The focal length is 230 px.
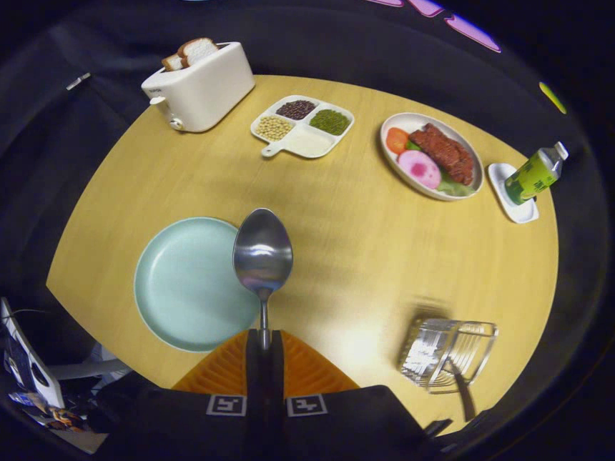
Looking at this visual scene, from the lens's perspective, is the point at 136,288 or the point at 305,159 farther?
the point at 305,159

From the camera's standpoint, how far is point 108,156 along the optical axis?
1.380 feet

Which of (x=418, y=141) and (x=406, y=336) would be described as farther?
(x=418, y=141)

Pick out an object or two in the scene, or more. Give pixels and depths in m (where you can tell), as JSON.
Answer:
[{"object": "dark handle", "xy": [464, 394]}, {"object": "wire cutlery holder", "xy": [448, 352]}, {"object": "pale green plate", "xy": [187, 283], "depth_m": 0.291}, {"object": "white toaster", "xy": [200, 84], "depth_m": 0.298}, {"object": "metal spoon", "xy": [262, 254], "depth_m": 0.148}, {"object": "wooden table", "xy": [362, 261], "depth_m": 0.302}]

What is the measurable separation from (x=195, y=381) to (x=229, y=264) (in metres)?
0.240

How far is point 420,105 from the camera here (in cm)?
43.7

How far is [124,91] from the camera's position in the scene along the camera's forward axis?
1.730 ft

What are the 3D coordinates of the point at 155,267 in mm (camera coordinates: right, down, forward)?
(-227, 63, 296)

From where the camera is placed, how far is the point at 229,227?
29.9 centimetres

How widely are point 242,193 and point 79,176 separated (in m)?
0.770

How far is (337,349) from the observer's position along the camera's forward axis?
0.857 ft

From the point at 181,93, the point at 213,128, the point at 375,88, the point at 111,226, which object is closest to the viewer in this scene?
the point at 181,93

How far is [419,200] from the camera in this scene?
1.095ft

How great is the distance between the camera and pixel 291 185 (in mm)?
350

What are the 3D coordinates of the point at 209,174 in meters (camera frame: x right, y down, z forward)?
(-0.165, -0.114, 0.366)

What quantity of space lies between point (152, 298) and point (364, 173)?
1.293ft

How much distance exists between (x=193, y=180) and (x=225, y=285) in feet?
0.717

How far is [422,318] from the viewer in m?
0.268
